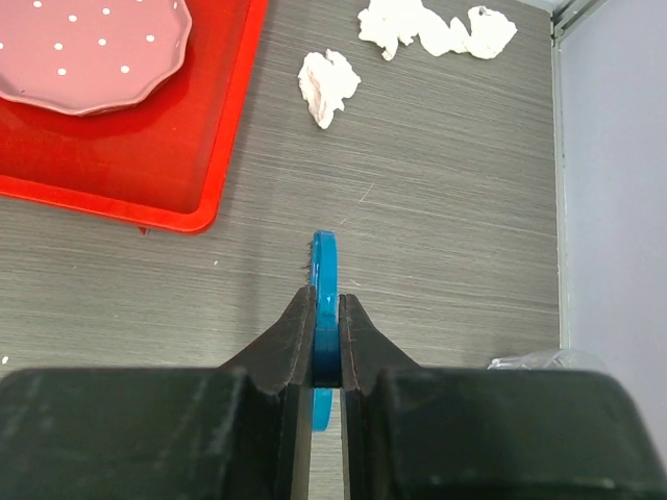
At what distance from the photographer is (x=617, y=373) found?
0.42 m

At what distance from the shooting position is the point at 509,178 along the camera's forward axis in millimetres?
470

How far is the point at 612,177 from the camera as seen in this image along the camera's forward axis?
468 millimetres

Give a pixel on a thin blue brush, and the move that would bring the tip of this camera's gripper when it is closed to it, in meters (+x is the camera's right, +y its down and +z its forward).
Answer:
(325,260), offset (0.000, -0.014, -0.021)

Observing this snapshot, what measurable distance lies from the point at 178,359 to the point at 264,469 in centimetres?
31.6

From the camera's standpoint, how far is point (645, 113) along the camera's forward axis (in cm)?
44.0

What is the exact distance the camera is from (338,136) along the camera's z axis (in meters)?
0.42

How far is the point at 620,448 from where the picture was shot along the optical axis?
0.03 meters

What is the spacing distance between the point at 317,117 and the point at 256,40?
9.9 cm

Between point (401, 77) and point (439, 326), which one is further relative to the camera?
point (401, 77)

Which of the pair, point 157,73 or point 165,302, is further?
point 157,73

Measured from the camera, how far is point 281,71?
423 millimetres

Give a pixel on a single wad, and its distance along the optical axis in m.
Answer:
(328, 85), 0.416 m

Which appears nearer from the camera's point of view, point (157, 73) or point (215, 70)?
point (157, 73)

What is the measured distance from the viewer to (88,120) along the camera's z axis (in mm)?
360

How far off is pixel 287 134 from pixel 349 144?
65mm

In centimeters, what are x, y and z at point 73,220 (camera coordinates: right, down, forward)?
(-22.2, -2.5, 34.2)

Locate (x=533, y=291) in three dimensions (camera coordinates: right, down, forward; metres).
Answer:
(0.218, 0.046, 0.446)
